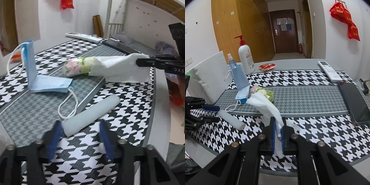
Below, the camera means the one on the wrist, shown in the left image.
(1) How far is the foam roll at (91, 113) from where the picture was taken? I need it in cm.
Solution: The depth is 14.2 cm.
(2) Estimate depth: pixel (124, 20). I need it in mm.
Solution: 1697 mm, roughly.
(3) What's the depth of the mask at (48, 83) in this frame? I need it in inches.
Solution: About 6.7 in from the camera.
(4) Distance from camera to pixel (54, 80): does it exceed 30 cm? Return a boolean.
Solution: false
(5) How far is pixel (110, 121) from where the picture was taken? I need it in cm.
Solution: Its depth is about 15.2 cm.
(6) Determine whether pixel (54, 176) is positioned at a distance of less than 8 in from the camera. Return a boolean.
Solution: true
